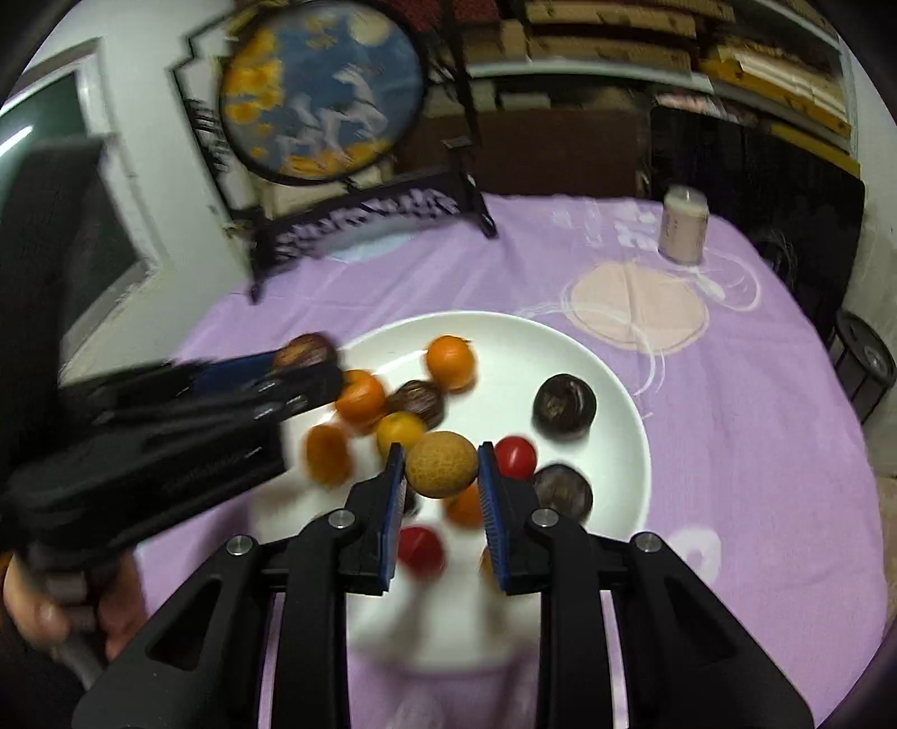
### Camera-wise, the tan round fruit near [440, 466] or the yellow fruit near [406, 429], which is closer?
The tan round fruit.

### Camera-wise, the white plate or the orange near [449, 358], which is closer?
The white plate.

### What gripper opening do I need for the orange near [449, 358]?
About 3.4 cm.

